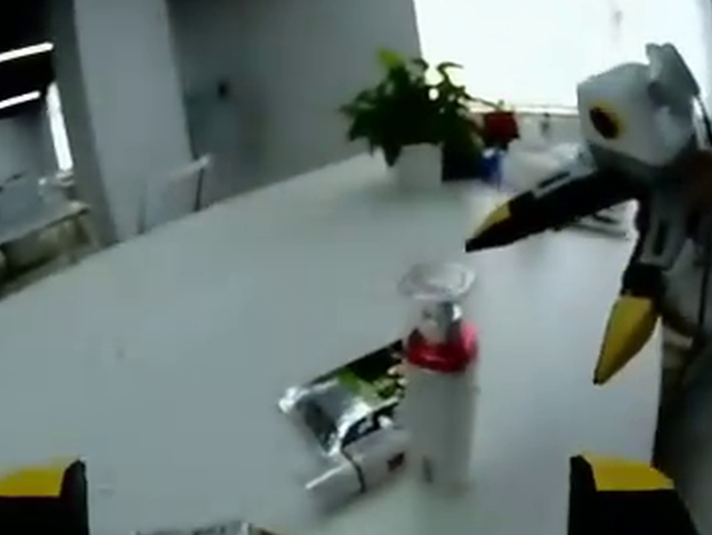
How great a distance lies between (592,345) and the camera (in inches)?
15.96

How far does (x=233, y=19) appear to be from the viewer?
260.8 cm

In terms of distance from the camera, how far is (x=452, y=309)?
0.722ft

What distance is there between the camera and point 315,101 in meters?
2.591

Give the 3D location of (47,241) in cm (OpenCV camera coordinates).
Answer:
(-307.8, -29.4, 343.1)

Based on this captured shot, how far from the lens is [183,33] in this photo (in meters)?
2.864

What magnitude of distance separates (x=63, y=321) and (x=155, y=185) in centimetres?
59.9

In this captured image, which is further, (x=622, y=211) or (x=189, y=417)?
(x=622, y=211)

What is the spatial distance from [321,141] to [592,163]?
2.570 m

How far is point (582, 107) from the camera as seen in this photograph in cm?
22.8

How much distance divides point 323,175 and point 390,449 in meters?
1.268

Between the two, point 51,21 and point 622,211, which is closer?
point 622,211

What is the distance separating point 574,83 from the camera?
1838mm

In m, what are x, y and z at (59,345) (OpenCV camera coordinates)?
(-0.455, 0.119, 0.529)

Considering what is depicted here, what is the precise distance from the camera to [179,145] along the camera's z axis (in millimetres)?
2594

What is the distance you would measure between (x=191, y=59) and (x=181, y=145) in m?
0.918

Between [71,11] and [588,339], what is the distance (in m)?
2.893

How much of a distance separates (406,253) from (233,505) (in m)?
0.507

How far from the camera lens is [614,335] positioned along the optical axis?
7.47 inches

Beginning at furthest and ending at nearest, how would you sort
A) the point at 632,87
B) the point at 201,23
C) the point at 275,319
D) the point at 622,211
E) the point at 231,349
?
the point at 201,23 → the point at 622,211 → the point at 275,319 → the point at 231,349 → the point at 632,87

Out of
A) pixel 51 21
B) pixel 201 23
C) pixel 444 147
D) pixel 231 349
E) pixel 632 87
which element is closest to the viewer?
pixel 632 87

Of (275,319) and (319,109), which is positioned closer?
(275,319)

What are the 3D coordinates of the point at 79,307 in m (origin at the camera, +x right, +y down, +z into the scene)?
(-0.505, 0.071, 0.656)
